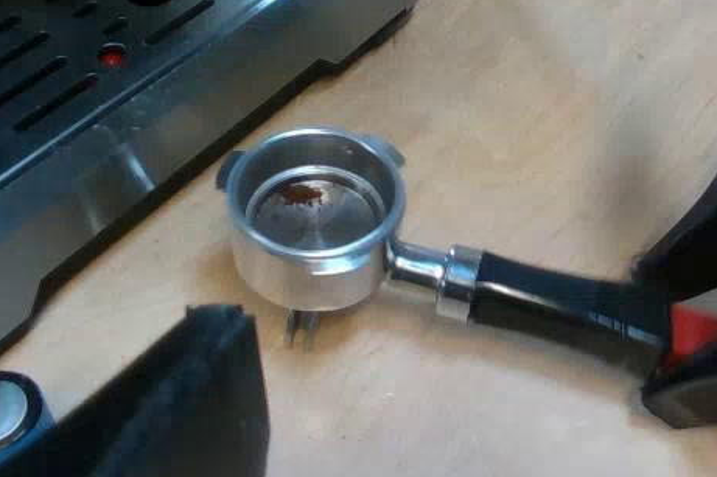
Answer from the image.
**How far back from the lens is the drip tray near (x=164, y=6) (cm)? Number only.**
38.2

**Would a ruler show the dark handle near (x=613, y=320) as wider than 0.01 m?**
yes

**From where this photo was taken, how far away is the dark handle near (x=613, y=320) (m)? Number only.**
0.342

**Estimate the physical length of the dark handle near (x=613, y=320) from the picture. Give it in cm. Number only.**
7.2

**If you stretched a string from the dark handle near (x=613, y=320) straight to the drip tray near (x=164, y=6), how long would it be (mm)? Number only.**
216

